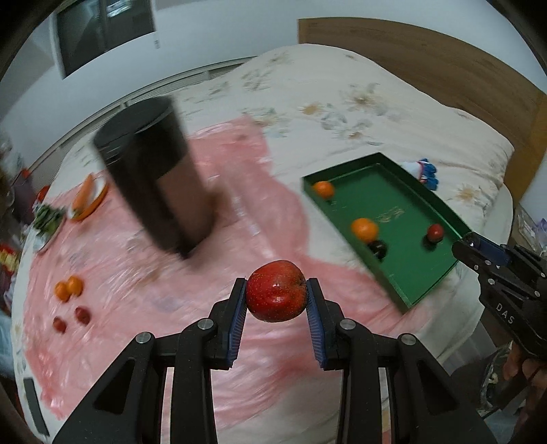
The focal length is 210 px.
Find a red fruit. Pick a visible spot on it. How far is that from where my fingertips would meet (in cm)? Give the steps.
Where the fingertips would meet: pixel (274, 284), depth ≈ 13.1 cm
Red fruit: pixel (276, 296), depth ≈ 9.7 cm
Forward = object depth − fingertip depth = 9.7 − 13.1 = -3.4 cm
Right of the fingertips ≈ 0.1 cm
Down from the fingertips ≈ -0.3 cm
Distance = √(forward² + right² + down²) = √((-3.4)² + 0.1² + (-0.3)²) = 3.4 cm
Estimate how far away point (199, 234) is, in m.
0.342
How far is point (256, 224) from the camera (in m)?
0.344
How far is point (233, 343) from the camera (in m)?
0.070
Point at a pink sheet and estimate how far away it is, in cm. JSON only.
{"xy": [139, 287], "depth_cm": 27.9}
